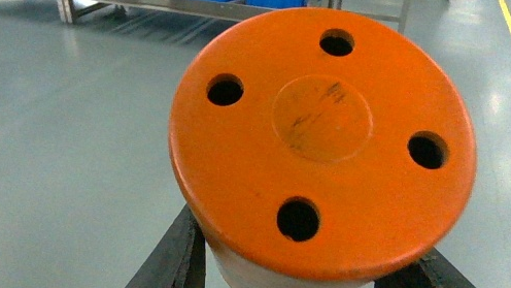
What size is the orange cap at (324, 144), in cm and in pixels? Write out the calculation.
Real size: about 4.8 cm
Opposite edges: (170, 144), (474, 144)
Size in pixels = 474 - 170 = 304 px
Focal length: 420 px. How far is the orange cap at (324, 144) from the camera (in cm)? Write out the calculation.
Distance from the camera = focal length * real size / size in pixels = 420 * 4.8 / 304 = 6.6 cm
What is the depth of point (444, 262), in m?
0.08
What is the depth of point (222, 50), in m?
0.07
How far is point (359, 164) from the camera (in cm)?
6.1
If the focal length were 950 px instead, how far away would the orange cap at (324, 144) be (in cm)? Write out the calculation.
Distance from the camera = focal length * real size / size in pixels = 950 * 4.8 / 304 = 15.0 cm
